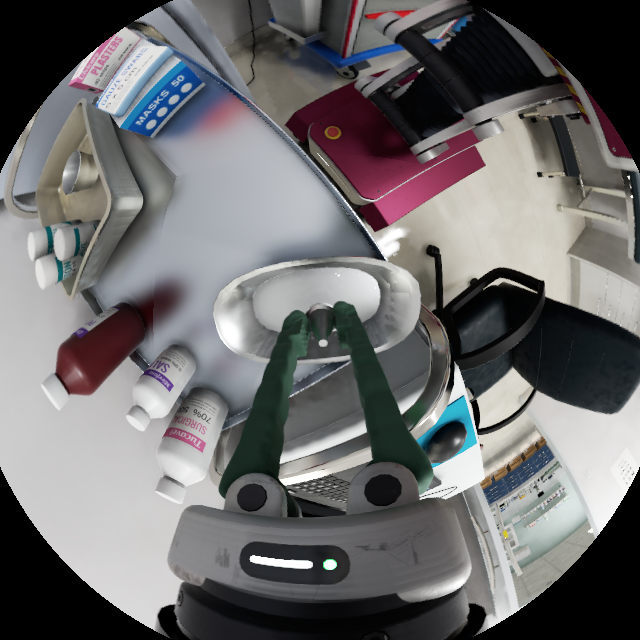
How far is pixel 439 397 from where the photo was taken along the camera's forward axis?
0.135m

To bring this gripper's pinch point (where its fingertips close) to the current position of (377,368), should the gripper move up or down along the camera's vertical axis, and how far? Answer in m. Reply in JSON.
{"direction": "down", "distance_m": 0.020}

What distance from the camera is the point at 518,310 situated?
432 millimetres

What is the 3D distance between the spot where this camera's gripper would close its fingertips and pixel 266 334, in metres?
0.084

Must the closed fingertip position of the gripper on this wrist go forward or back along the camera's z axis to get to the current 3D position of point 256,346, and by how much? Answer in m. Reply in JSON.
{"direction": "forward", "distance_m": 0.043}

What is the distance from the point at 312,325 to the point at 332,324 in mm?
16

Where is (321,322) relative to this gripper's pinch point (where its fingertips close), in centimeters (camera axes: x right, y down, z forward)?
(0.0, 0.1, -1.0)

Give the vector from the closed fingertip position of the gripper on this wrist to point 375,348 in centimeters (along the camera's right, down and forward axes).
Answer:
(5.5, 2.8, 3.5)

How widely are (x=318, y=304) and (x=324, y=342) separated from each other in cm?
4.0

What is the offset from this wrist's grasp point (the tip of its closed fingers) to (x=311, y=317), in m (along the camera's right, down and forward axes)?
(-0.008, -0.003, 0.001)

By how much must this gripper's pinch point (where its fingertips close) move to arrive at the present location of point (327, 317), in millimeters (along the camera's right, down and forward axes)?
(5, -3, -4)

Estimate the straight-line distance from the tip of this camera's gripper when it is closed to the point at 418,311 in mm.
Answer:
96

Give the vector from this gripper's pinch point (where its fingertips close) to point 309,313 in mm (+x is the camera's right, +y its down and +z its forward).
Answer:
(-10, -6, 5)

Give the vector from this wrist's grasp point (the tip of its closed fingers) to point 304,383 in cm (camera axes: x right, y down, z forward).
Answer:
(-2.1, 8.0, 8.9)

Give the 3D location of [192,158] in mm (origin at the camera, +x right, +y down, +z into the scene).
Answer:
(-135, -171, 149)

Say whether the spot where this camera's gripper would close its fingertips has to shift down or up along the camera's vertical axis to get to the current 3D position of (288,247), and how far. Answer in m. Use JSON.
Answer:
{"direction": "up", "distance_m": 0.072}

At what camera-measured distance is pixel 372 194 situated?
542mm

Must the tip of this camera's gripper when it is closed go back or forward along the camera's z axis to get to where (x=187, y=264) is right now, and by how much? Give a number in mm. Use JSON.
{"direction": "forward", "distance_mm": 29}

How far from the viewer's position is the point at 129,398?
0.767 ft

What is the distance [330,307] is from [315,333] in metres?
0.030
